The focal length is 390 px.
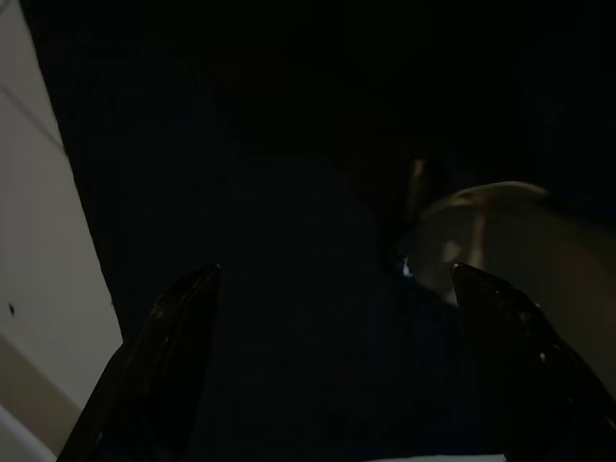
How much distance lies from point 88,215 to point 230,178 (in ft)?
0.859

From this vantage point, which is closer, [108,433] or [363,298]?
[108,433]

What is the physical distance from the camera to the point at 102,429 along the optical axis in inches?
2.38

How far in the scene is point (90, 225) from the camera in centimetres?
67.3

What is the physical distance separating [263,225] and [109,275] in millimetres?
326

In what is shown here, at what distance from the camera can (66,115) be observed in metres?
0.643

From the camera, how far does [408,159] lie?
59.0 centimetres

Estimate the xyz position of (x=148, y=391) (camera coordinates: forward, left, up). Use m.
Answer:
(0.067, 0.027, -0.027)

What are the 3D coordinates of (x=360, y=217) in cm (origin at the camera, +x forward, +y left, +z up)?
(61.3, -8.2, 2.4)

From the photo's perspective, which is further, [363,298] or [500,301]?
[363,298]

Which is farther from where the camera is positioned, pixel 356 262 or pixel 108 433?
pixel 356 262

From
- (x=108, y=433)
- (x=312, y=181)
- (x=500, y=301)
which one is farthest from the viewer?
(x=312, y=181)

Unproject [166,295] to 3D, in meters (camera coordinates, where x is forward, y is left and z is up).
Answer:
(0.086, 0.031, -0.014)

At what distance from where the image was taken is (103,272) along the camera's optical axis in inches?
26.68

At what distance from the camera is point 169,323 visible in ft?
0.257

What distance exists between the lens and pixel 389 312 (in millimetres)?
643

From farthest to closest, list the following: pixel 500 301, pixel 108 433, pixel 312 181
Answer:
pixel 312 181
pixel 500 301
pixel 108 433

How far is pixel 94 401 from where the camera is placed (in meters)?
0.065

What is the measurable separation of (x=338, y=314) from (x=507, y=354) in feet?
1.891

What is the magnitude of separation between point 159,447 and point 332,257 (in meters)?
0.558

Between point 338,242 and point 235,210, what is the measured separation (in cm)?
17.2

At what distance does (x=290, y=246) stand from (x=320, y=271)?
6.3cm

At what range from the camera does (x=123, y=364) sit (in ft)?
0.232
